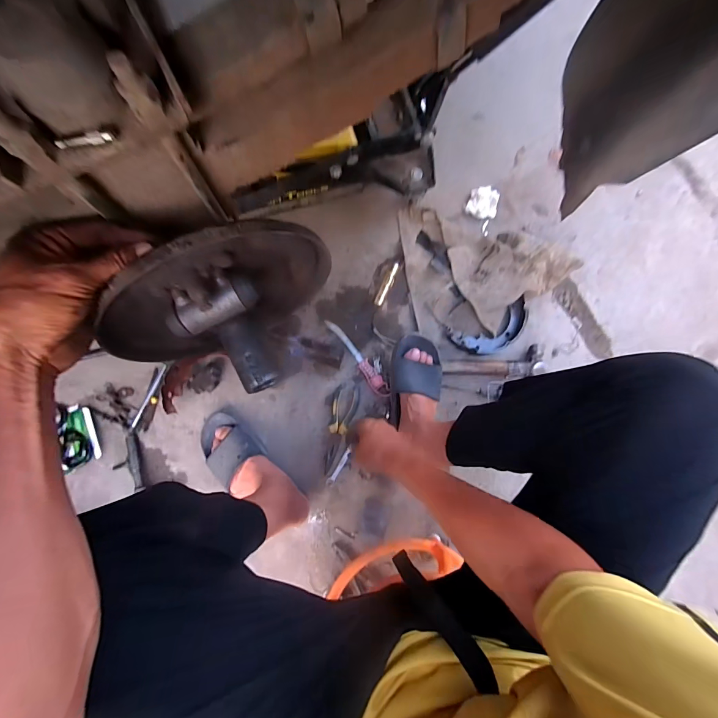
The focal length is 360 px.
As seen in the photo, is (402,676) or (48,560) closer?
(48,560)

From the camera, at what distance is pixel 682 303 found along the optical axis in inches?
34.57

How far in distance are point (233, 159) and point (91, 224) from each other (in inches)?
4.85

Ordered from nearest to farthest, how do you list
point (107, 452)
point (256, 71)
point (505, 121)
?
point (256, 71) < point (107, 452) < point (505, 121)

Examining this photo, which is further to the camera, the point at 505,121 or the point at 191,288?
the point at 505,121

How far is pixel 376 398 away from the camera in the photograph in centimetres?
80.0

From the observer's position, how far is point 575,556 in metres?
0.318

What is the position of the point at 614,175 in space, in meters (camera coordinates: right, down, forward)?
(0.261, -0.187, 0.363)

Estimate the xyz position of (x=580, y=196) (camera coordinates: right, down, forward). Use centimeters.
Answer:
(25.7, -18.8, 41.2)

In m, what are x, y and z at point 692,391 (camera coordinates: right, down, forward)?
(0.309, 0.030, 0.330)

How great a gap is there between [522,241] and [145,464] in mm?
937

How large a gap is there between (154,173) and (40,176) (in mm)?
77

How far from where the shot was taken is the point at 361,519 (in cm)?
74.6

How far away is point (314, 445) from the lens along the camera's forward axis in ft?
2.505

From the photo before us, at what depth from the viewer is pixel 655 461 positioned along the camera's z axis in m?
0.348

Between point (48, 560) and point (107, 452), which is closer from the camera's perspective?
point (48, 560)

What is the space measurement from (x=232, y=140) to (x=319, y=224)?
0.545 m

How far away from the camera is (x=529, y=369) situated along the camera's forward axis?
2.590 feet

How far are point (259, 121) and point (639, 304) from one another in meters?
0.981

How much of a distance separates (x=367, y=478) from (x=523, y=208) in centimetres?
75.4

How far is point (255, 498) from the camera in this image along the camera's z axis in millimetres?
618

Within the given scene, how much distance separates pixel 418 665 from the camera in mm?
367

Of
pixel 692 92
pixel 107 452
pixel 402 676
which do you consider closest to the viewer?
pixel 692 92
